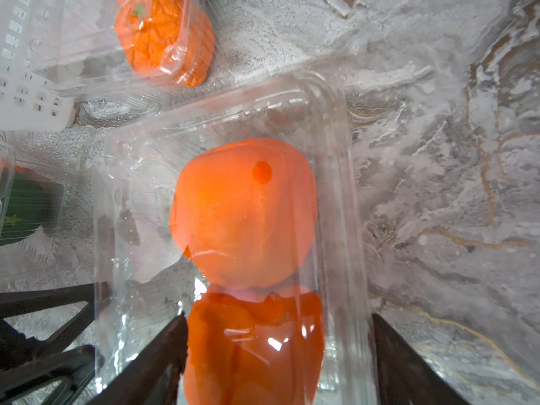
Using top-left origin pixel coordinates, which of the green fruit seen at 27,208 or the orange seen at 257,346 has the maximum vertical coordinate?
the orange
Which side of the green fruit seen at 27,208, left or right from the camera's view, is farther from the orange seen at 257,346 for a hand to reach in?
left
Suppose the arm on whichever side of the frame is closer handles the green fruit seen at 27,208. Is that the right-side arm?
no
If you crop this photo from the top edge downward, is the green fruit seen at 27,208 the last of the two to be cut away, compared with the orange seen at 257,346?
no
